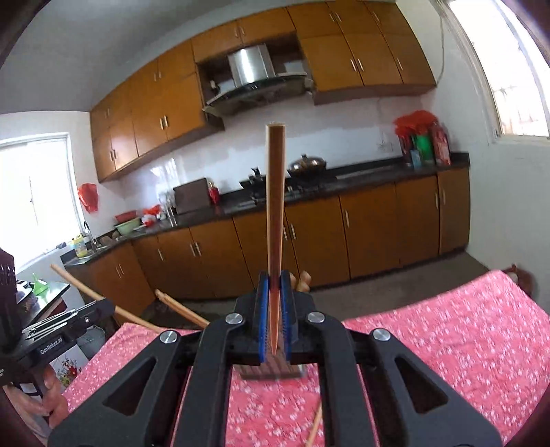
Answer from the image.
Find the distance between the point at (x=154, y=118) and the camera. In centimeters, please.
The distance between the lens and the point at (x=154, y=118) is 159 cm.
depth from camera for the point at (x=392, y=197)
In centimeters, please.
The range from the camera to the point at (x=392, y=197) is 132 cm.
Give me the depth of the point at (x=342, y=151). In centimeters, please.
In camera coordinates, the point at (x=342, y=151) has a depth of 183 cm.
